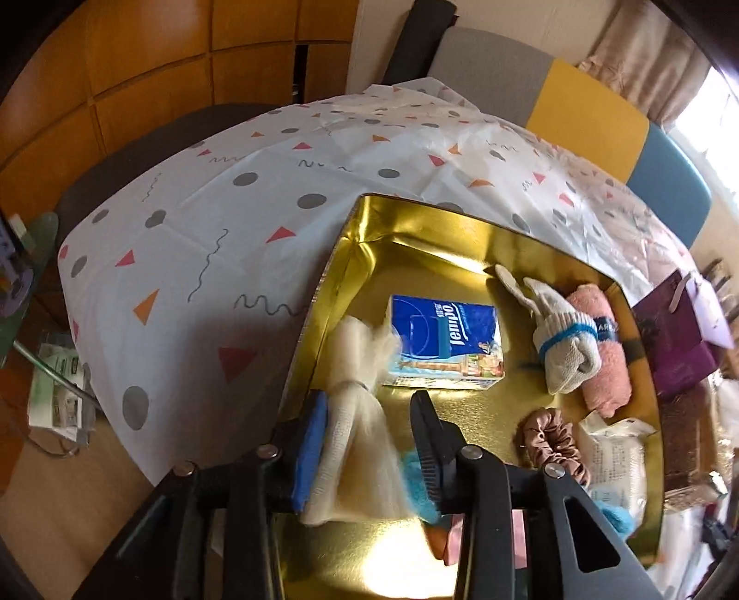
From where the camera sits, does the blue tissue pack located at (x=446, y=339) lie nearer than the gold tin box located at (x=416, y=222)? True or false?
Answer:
True
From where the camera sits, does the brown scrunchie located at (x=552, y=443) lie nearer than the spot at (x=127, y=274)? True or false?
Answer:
True
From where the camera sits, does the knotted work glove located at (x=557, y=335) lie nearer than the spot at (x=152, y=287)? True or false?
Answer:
True
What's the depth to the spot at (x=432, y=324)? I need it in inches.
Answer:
6.6 inches
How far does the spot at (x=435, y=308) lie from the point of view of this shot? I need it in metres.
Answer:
0.172 metres
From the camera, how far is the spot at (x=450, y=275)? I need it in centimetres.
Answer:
23.6 centimetres
